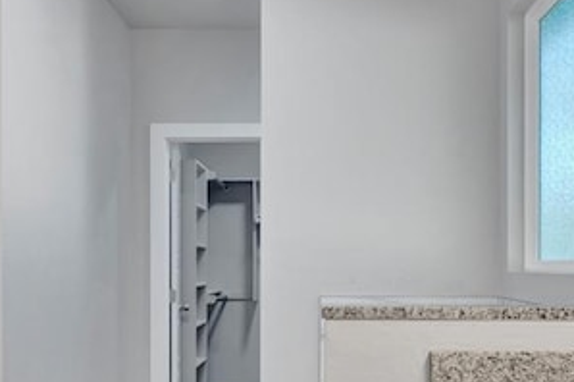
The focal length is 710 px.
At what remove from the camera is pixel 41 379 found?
117 inches

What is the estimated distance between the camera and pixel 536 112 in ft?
10.1

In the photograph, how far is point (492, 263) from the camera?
326 cm

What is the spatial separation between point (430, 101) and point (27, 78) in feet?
5.71

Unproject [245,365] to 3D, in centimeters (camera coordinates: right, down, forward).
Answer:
(-38, 160, 645)

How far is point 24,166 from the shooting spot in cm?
289

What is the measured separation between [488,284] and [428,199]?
0.48 metres

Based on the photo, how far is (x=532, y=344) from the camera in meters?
1.85

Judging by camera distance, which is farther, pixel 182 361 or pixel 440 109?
pixel 182 361

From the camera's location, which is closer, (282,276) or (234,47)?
(282,276)

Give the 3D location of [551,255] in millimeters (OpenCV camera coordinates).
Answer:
(1075, 263, 2836)

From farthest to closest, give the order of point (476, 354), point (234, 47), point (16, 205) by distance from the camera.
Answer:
point (234, 47), point (16, 205), point (476, 354)

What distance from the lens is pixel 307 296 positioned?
3245 millimetres

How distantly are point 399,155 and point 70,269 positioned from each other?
163 centimetres

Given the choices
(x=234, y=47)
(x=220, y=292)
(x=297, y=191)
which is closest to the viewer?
(x=297, y=191)

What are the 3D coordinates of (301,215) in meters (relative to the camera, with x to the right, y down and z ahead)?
(0.07, 0.11, 3.28)

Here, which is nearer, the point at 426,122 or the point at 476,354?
the point at 476,354

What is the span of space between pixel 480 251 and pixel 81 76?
2118 millimetres

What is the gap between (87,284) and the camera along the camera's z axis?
3.64m

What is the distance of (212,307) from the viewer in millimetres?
6390

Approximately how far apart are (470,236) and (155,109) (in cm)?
220

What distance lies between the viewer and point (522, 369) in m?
1.82

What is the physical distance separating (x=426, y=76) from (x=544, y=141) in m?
0.65
